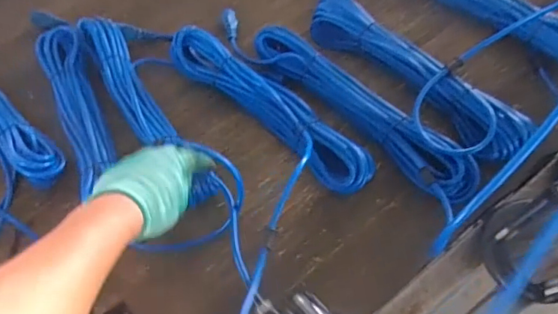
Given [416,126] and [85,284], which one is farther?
[416,126]

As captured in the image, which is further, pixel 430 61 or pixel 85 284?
pixel 430 61

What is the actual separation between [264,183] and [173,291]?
177 mm

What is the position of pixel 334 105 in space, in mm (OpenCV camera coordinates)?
(78, -72, 644)

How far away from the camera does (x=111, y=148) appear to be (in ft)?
2.054

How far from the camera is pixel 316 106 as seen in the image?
654 mm

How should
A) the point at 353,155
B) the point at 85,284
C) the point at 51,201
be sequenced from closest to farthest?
the point at 85,284 → the point at 353,155 → the point at 51,201

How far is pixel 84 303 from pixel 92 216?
2.85 inches

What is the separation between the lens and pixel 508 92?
68.0cm

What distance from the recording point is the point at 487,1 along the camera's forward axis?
26.80 inches

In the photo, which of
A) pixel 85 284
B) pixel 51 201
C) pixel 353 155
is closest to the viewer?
pixel 85 284

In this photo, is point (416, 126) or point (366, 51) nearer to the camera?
point (416, 126)

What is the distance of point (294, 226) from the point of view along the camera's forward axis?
0.590 metres

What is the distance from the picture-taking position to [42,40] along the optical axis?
685mm

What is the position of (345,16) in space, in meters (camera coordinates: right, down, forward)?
(0.098, -0.207, 0.679)

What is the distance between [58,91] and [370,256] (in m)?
0.489

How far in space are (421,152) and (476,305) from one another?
192 mm

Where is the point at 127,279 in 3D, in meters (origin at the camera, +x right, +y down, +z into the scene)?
(-0.184, 0.149, 0.560)

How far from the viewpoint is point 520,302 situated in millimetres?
515

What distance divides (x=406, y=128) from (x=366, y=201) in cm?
10.7

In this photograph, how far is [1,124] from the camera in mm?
624

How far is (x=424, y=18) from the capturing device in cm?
72.8

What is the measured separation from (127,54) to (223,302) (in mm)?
381
